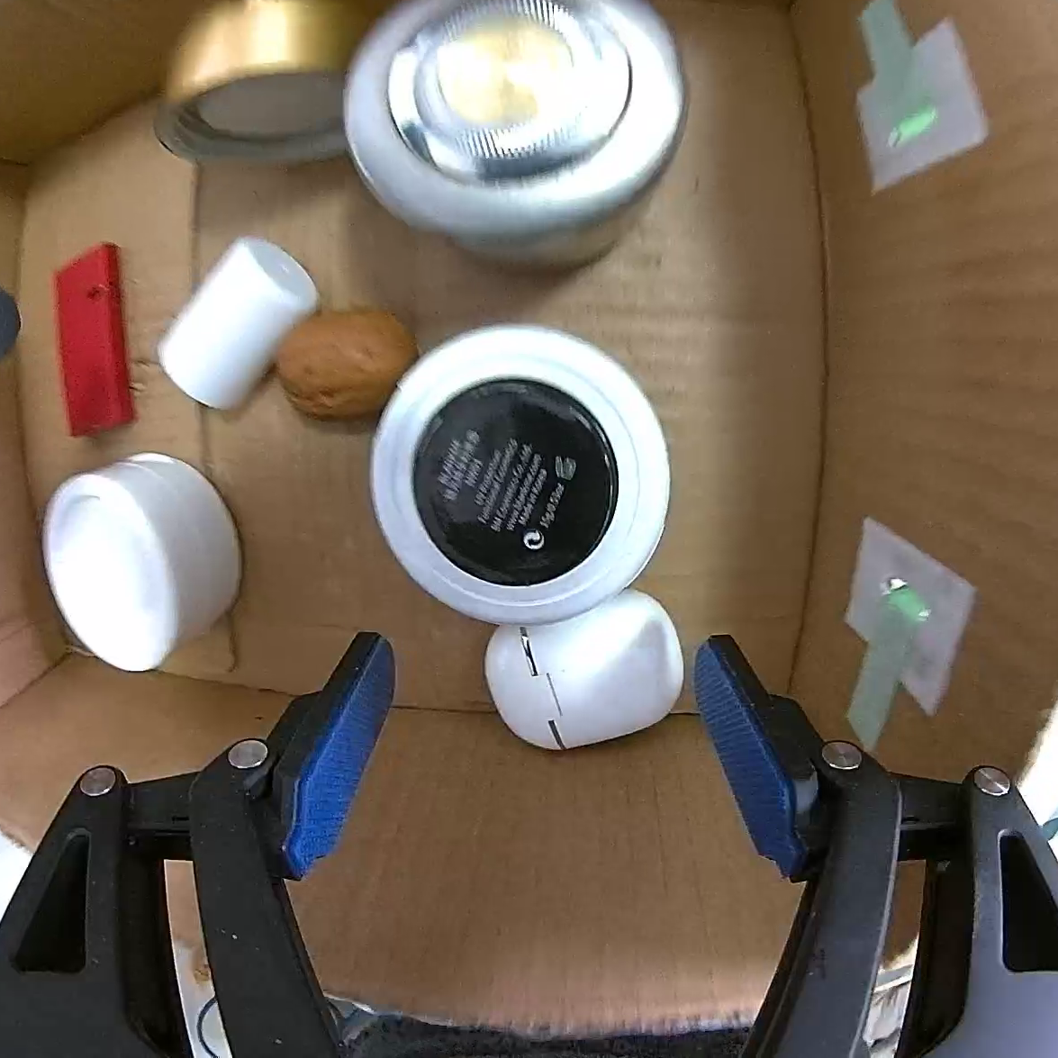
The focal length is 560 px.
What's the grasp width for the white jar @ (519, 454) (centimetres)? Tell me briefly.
The width across the white jar @ (519, 454) works out to 7.4 centimetres.
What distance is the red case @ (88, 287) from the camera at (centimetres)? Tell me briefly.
From the lens, the red case @ (88, 287) is about 15.2 centimetres away.
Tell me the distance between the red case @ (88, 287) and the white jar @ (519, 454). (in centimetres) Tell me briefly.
The red case @ (88, 287) and the white jar @ (519, 454) sit about 18.9 centimetres from each other.
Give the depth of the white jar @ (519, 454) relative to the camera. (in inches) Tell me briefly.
The white jar @ (519, 454) lies at roughly 5.1 inches from the camera.
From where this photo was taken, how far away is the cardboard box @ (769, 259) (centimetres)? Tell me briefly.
From where the picture was taken, the cardboard box @ (769, 259) is about 14.4 centimetres away.
